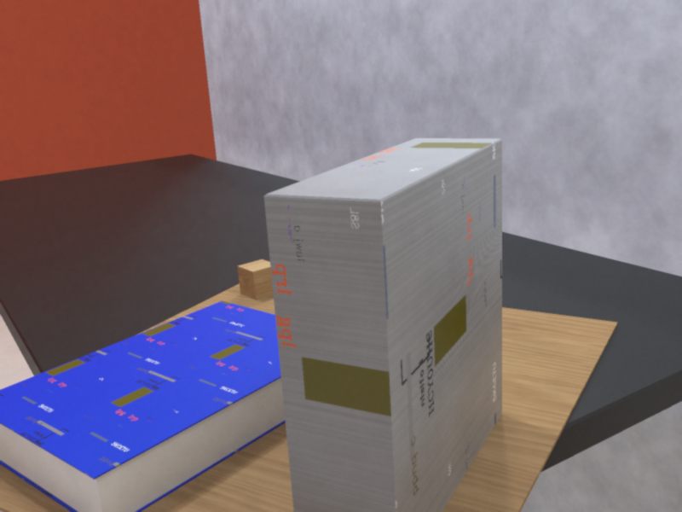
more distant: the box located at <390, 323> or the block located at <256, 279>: the block
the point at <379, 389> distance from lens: 32 cm
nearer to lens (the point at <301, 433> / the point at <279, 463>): the point at <301, 433>
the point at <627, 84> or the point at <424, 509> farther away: the point at <627, 84>
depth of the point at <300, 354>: 34 cm
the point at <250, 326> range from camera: 59 cm
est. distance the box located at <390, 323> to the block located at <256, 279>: 45 cm
